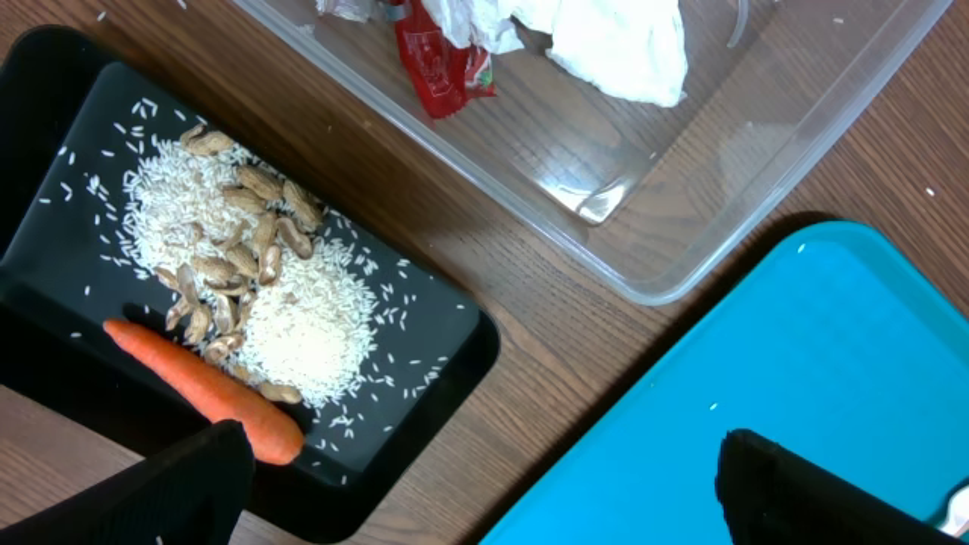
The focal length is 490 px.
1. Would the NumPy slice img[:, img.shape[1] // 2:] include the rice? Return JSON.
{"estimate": "no"}
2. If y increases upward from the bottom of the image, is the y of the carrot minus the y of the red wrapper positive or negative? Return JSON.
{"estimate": "negative"}
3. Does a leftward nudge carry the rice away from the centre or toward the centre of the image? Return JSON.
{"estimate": "away from the centre"}
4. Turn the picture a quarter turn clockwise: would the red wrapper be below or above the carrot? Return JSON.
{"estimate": "below"}
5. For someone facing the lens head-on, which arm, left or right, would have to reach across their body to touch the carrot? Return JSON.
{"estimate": "left"}
